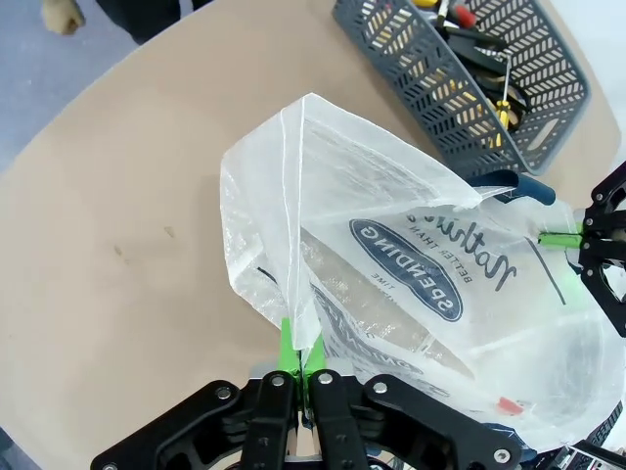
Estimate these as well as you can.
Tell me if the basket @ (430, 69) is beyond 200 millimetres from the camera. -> Yes.
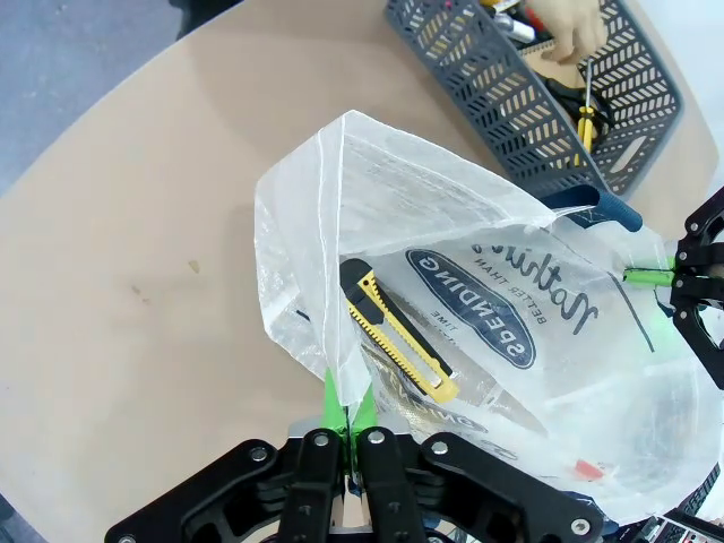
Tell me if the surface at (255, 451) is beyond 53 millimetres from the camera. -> Yes.
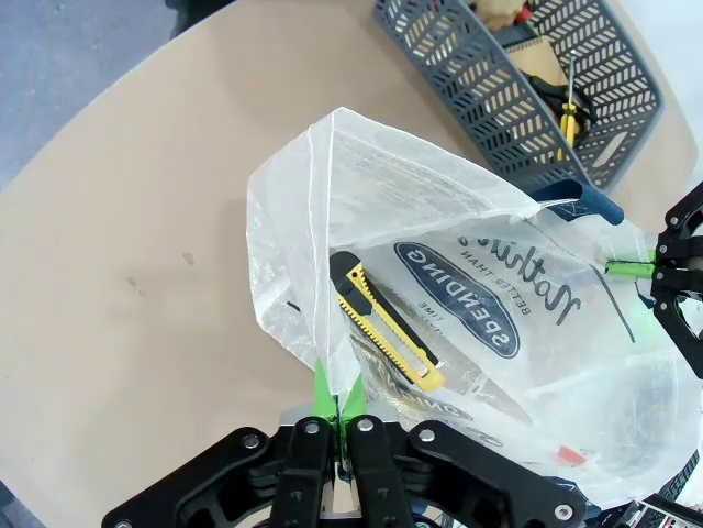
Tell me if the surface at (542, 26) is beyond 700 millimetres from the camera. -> No.
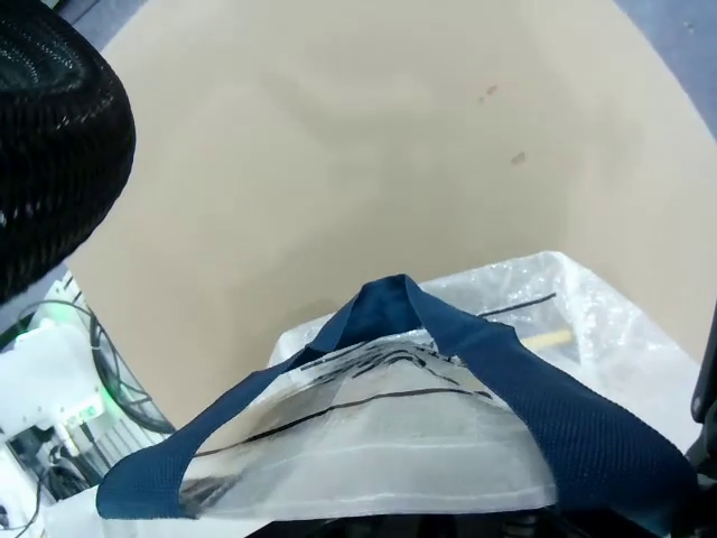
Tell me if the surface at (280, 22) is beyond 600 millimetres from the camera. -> No.
